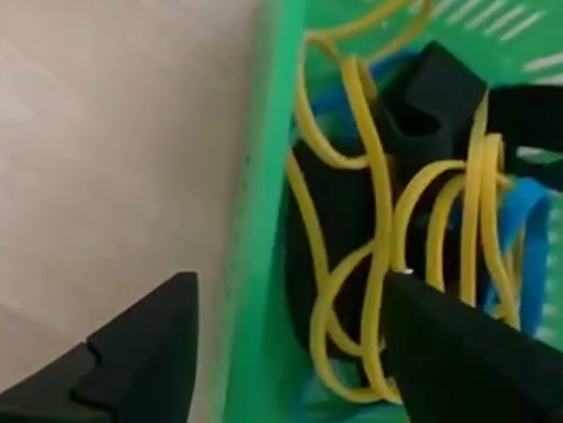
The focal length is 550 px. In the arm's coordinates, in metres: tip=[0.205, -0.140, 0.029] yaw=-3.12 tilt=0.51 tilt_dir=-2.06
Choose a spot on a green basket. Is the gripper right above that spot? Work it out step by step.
Green basket: at (466, 157)
Spot straight below the gripper: (241, 284)
Offset right in the picture: about 0.049 m
Offset up in the picture: about 0.033 m
Picture right, in the arm's axes = (cos(yaw), sin(yaw)) = (cos(-3.12), sin(-3.12)) = (-1.000, -0.022)
Picture up, in the arm's axes = (-sin(yaw), cos(yaw)) = (0.022, -1.000)
Move = offset right * picture right + offset up * picture up = 0.049 * (-1.000, -0.022) + 0.033 * (0.022, -1.000) = (-0.048, -0.034) m
Target = tip + move = (0.205, -0.140) + (-0.048, -0.034) = (0.157, -0.174) m
Distance to move = sqrt((-0.048)^2 + (-0.034)^2) = 0.059 m
Lined up (within 0.02 m)? 0.059 >= 0.02, so no
